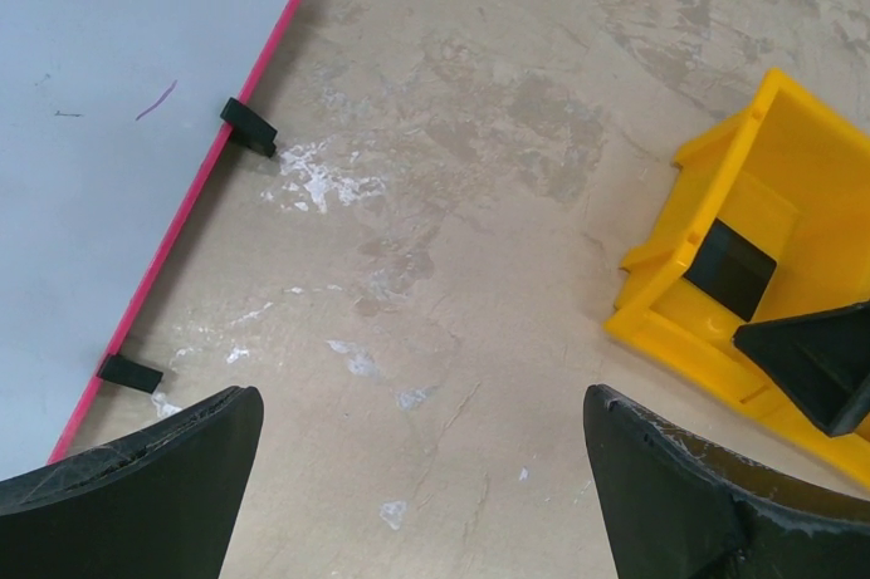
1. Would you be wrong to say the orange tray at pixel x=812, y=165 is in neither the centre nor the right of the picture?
yes
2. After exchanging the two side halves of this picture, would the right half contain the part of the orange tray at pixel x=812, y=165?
no
